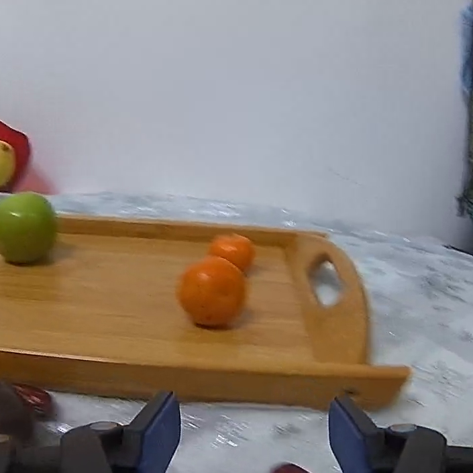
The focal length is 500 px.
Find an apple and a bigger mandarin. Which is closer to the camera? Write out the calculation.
Apple: pixel (22, 222), depth ~ 36.0 cm
Bigger mandarin: pixel (212, 288), depth ~ 29.8 cm
Depths: 29.8 < 36.0
Closer: bigger mandarin
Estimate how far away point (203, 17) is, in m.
0.709
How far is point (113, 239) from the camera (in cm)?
45.4
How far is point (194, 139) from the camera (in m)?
0.777
